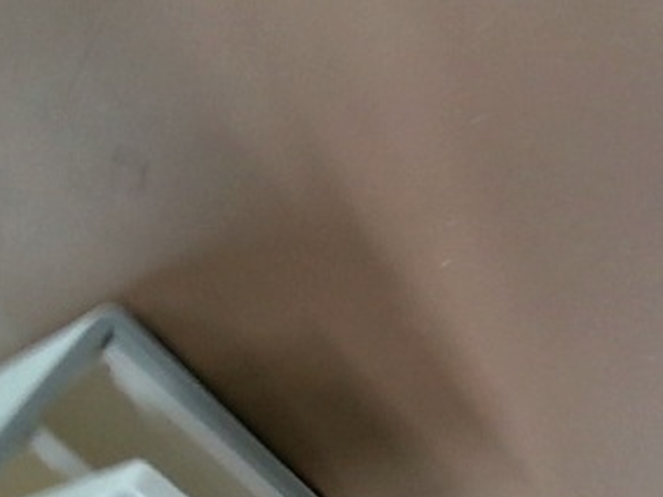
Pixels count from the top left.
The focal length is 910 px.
- lens-to-point (523, 254) distance (cm): 41.6
- camera-to-point (483, 233) distance (cm): 41.8
- point (376, 19) distance from lens (cm): 37.4
